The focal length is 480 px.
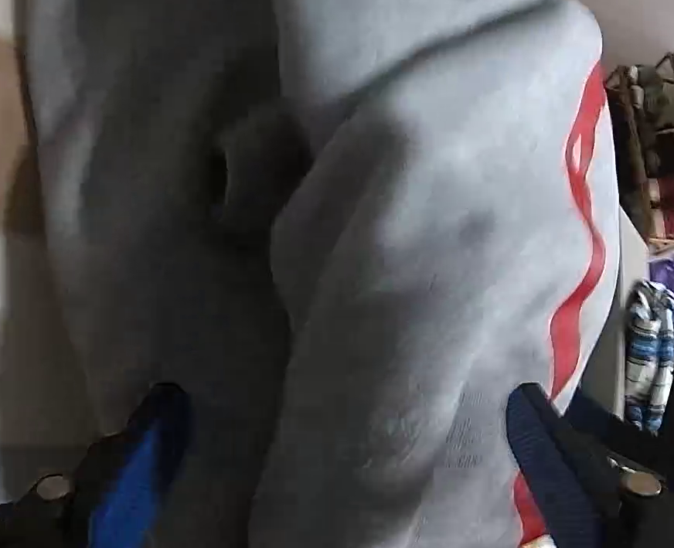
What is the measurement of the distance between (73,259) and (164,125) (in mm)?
45

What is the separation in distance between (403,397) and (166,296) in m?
0.068

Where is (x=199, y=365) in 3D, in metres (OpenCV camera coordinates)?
(-0.037, 0.024, 0.123)

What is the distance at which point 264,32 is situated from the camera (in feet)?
0.459

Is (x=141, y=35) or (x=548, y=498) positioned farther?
(x=141, y=35)

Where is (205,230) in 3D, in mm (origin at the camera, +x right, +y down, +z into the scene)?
(-36, -12, 130)

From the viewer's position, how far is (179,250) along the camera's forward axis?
12.5 centimetres

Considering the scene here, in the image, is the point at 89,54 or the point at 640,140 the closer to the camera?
the point at 89,54

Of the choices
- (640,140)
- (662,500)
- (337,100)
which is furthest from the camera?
(640,140)

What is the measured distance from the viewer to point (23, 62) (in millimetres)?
111

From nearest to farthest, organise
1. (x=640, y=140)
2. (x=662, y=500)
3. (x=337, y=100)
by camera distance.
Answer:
(x=662, y=500)
(x=337, y=100)
(x=640, y=140)

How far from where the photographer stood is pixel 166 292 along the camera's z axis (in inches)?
4.82

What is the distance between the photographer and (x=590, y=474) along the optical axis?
0.241 feet

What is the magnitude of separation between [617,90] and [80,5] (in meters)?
1.752

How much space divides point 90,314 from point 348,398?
73mm

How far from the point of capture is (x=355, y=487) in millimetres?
92

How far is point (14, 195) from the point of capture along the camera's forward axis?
111 millimetres

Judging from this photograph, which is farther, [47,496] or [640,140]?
[640,140]

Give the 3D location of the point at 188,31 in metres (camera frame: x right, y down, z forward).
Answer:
(-0.046, -0.074, 0.130)

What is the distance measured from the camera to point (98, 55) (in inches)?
4.68

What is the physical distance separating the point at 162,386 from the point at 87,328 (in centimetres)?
3.2

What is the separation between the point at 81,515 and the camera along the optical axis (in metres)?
0.063
